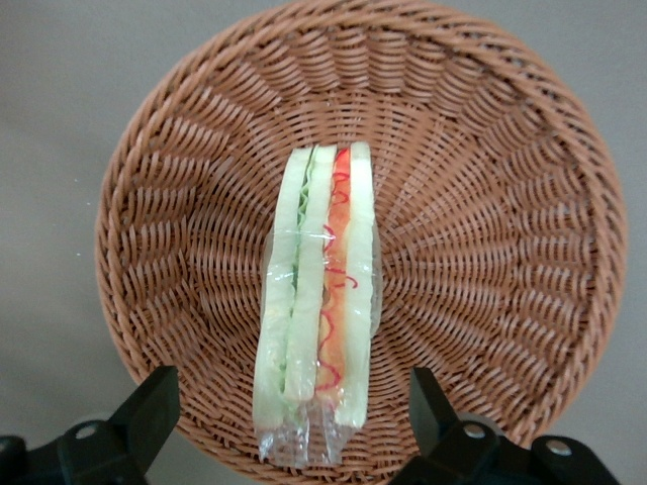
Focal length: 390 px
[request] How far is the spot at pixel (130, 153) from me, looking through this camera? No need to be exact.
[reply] 21cm
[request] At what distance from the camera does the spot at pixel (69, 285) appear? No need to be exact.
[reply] 28cm
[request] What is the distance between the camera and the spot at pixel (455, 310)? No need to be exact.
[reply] 26cm
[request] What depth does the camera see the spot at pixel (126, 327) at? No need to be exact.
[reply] 23cm
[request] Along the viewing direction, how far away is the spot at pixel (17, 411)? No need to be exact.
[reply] 31cm
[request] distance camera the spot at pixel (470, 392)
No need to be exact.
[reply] 26cm
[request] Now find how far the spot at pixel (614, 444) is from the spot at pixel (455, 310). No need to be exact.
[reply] 17cm
